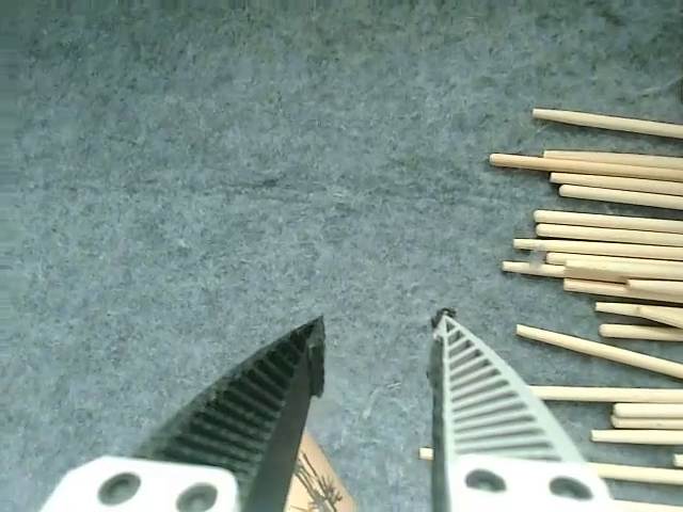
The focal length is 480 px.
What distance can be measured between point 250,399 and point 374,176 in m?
0.160

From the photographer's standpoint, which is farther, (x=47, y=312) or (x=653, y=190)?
(x=47, y=312)

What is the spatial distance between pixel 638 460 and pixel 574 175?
0.125 m

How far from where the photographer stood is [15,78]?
0.292 m

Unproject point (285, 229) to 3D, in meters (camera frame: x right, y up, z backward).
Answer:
(-0.029, 0.014, -0.246)

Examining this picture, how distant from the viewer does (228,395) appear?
10.1 cm

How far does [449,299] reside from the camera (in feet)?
0.741

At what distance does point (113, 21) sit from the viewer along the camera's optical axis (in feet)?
0.928

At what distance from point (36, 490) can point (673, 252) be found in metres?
0.332

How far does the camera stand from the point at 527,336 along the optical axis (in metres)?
0.215

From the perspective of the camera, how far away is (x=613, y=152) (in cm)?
21.9

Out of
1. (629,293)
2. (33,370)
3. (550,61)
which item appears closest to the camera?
(629,293)

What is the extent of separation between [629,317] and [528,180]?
74 millimetres

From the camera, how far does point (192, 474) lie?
7.6 cm

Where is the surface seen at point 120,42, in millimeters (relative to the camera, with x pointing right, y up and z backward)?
(-128, 124, -280)

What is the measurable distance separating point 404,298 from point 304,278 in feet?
0.167

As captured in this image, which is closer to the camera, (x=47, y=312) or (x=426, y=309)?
(x=426, y=309)

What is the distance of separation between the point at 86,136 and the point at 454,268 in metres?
0.218

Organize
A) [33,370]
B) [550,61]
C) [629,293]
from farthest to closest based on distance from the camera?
1. [33,370]
2. [550,61]
3. [629,293]

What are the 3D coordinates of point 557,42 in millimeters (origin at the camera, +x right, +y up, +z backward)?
(103, 102, -230)

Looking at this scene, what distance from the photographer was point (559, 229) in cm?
21.4

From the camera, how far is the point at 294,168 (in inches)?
9.81

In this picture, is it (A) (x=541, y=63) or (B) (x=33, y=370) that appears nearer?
(A) (x=541, y=63)
